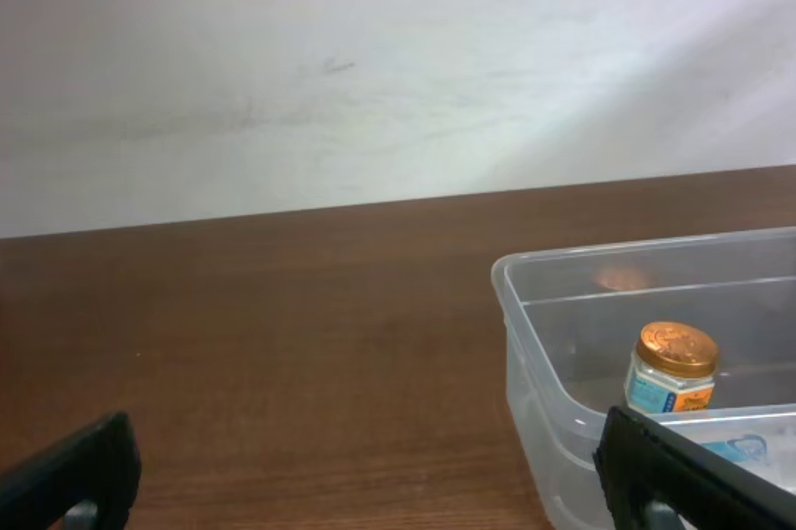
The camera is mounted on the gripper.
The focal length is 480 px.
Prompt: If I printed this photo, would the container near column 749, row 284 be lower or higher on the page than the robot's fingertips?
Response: In the photo, the container near column 749, row 284 appears higher than the robot's fingertips.

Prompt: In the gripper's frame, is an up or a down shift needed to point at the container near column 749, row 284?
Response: Go down.

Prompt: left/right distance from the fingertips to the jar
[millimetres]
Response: My estimate is 166 mm right.

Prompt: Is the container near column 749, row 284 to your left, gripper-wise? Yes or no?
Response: no

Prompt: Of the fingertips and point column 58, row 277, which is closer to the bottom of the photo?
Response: The fingertips are closer to the bottom edge than point column 58, row 277.

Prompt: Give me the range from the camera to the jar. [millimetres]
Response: I'd estimate 261 mm.

